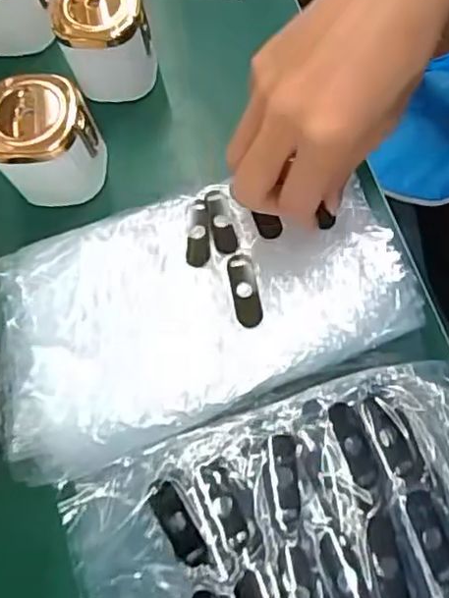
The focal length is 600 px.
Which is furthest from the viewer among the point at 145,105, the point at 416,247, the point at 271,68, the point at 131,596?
the point at 416,247

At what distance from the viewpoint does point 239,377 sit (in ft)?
1.084

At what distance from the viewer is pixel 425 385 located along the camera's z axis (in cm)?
33.8

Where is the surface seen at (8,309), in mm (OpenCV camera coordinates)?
(-118, 1, 355)

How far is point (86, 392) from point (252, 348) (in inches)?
3.38

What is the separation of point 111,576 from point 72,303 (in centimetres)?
12.8

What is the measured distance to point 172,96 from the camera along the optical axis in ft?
1.343

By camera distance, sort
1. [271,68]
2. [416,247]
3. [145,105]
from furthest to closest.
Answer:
[416,247], [145,105], [271,68]

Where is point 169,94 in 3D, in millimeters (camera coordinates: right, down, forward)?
(-40, -145, 410)

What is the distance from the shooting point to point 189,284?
34.5cm

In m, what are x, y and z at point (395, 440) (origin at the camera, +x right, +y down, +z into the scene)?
(0.089, 0.068, 0.333)

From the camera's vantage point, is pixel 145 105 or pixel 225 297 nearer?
pixel 225 297

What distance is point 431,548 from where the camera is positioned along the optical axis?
0.326 meters

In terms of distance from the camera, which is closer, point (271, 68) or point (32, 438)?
point (271, 68)

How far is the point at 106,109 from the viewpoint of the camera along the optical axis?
0.414 m

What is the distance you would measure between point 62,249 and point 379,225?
18.6 cm

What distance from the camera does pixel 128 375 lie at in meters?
0.336

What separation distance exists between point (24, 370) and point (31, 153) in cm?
11.3

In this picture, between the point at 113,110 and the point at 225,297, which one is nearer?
the point at 225,297

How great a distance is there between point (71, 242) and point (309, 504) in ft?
0.614

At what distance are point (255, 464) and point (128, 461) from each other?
0.063 m

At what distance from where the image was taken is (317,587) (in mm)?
325

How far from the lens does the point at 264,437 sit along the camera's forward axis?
1.095 feet
